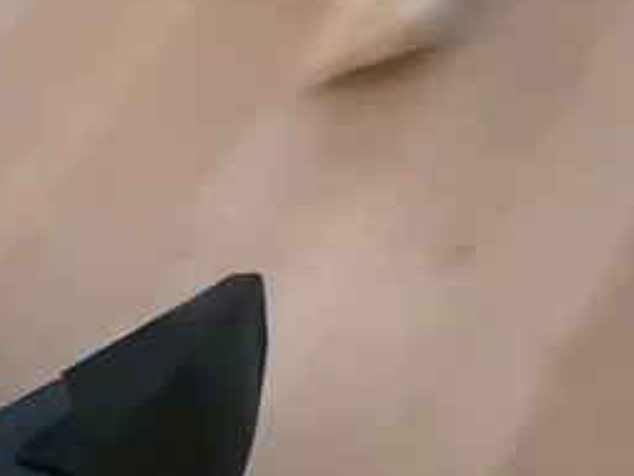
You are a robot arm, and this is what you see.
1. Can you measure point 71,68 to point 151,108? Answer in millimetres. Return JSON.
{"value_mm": 34}
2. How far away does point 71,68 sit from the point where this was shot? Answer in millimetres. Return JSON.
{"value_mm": 307}
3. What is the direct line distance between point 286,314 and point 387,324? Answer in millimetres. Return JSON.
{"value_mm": 35}
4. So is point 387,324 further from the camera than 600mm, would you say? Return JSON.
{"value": false}
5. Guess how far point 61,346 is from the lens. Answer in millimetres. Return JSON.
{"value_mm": 283}
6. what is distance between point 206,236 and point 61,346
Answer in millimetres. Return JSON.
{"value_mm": 60}
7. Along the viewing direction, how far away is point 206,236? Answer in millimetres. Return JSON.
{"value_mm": 292}
